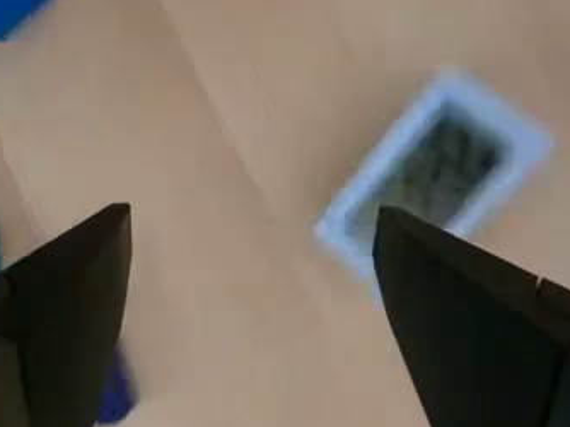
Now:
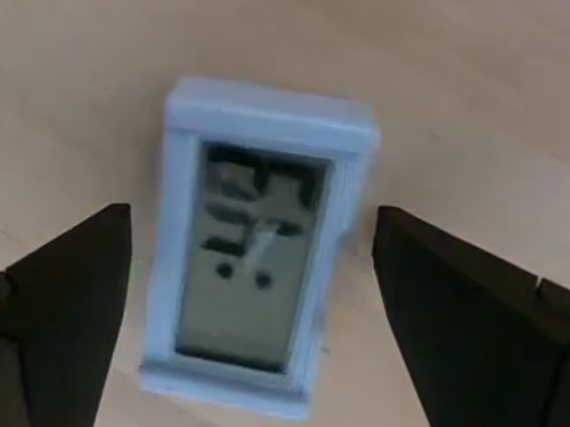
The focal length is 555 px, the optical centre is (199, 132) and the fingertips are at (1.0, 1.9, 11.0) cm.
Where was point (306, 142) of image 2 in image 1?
[514, 131]
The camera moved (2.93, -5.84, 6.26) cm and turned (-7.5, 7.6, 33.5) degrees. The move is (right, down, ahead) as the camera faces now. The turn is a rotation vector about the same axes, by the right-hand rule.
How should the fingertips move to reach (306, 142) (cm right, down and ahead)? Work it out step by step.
In image 1: (514, 131)
Lens distortion: small
With the camera's turn undone = (514, 131) rotated by (7.5, -7.6, -33.5) degrees = (364, -85)
Shift in y = -85 - 142 = -227 px
Pixels from centre = -85 - 132 = -217 px
Depth = (focal length * move down - pixels from centre * move ahead) / shift = (555 * (-5.84) - (-217) * 6.26) / (-227) = (-3241.2 - (-1358.42)) / (-227) = -1882.78 / (-227) = 8.3 cm
Right of the camera = (x - centre x) * depth / focal length = (306 - 199) * 8.3 / 555 = 1.6 cm
Down from the camera = (y - centre y) * depth / focal length = (142 - 132) * 8.3 / 555 = 0.1 cm
Offset = (right, down, depth) - fingertips = (1.6, 0.1, 8.3) - (1.0, 1.9, 11.0) = (0.6, -1.8, -2.7) cm
If I closed now, would that point be between the fingertips? no
